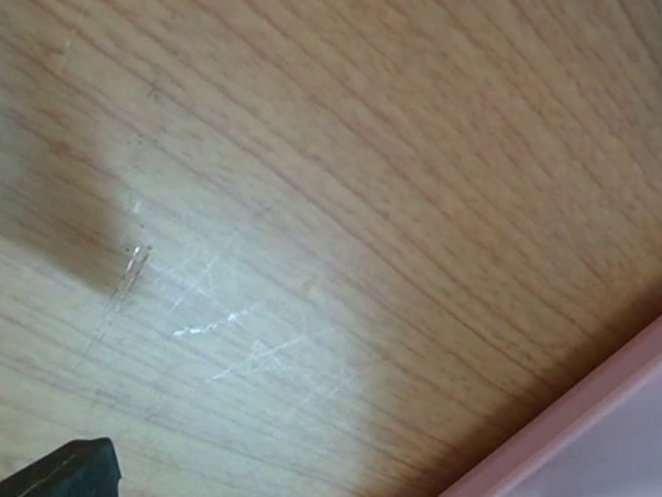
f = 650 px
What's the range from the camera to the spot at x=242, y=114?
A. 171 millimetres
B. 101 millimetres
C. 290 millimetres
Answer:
B
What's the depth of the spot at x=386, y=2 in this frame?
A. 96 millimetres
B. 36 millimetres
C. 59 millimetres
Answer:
A
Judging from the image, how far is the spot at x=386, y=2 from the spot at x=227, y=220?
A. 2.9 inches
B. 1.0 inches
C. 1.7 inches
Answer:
C
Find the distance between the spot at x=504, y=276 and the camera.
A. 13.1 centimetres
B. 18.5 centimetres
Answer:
A
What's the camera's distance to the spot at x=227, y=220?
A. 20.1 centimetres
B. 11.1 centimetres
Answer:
B
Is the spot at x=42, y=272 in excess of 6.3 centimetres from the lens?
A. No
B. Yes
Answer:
B
